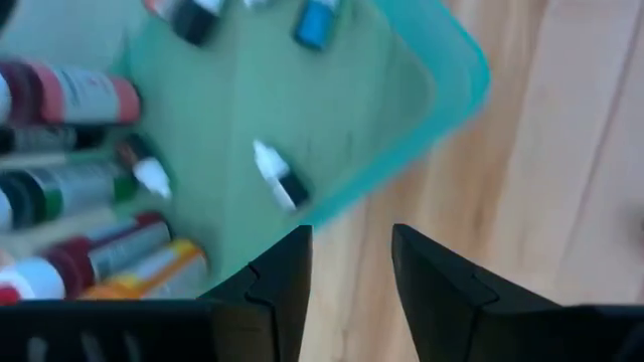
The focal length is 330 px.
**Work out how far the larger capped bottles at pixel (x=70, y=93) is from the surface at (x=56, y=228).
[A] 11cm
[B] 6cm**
A

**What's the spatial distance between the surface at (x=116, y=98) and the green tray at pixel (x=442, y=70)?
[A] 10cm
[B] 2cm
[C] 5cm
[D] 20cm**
D

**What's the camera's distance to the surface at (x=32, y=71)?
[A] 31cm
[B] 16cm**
B

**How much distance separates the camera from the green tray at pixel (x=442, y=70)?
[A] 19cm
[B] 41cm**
A

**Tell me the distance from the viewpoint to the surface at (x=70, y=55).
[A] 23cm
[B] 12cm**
A

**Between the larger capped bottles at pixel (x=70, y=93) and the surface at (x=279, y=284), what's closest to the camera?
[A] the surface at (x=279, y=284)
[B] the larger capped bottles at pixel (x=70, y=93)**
A

